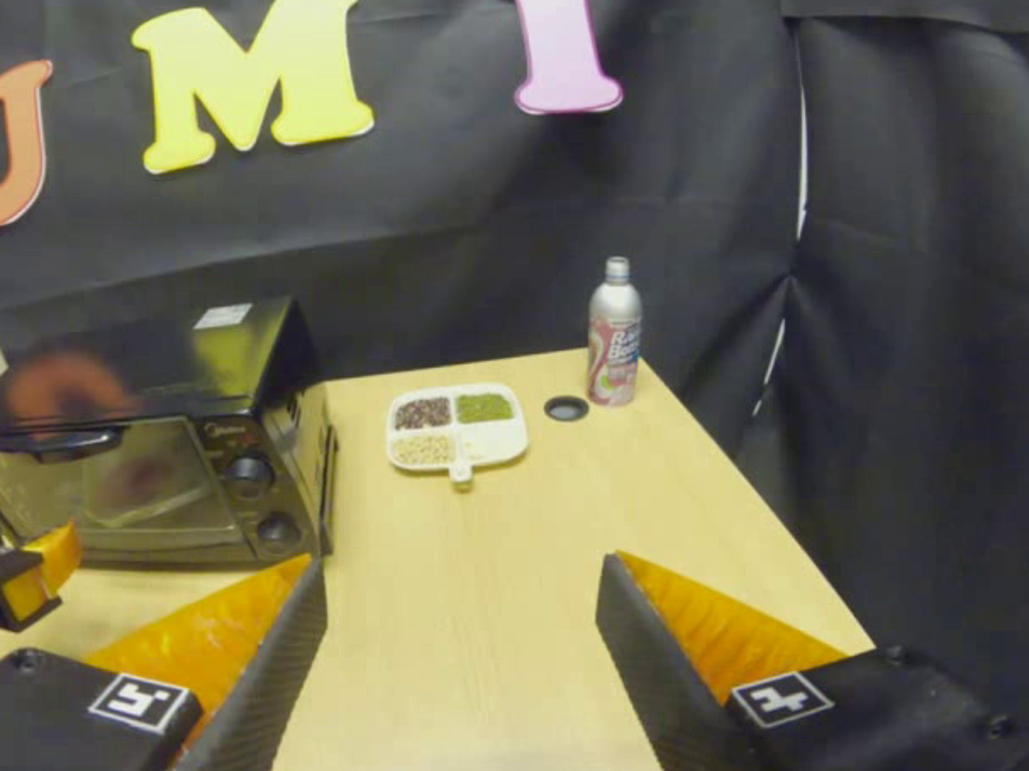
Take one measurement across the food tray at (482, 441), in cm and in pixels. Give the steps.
Physical size ~ 16.1 cm
Opposite edges: (384, 442), (526, 427)
Apparent size = sqrt((526 - 384)**2 + (442 - 427)**2) = 143 px
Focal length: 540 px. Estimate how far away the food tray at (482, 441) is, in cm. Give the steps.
Depth = focal length * physical size / apparent size = 540 * 16.1 / 143 = 60.8 cm
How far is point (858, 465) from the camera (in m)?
0.691
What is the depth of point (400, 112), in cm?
67.0
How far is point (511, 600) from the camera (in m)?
0.402
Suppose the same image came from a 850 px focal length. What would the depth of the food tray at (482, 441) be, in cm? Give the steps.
Depth = focal length * physical size / apparent size = 850 * 16.1 / 143 = 95.7 cm
